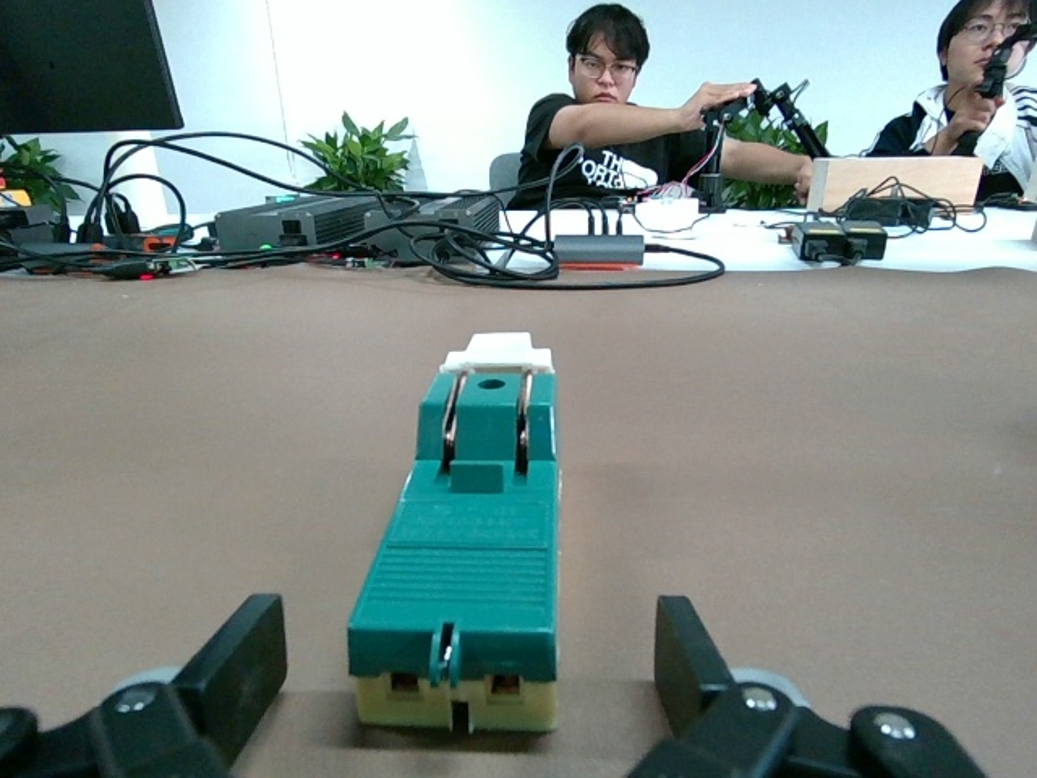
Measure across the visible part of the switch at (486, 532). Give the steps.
Real size ≈ 4.3 cm
Edges: (385, 532), (557, 533)
Size in the image = √((557 - 385)² + (533 - 532)²) = 172 px
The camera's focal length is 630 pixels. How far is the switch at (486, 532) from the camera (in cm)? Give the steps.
Distance = focal length × real size / size in the image = 630 × 4.3 / 172 = 15.8 cm
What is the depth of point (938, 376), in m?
0.338
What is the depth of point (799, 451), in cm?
26.1
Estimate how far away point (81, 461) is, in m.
0.266
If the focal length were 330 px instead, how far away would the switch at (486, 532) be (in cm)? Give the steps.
Distance = focal length × real size / size in the image = 330 × 4.3 / 172 = 8.2 cm
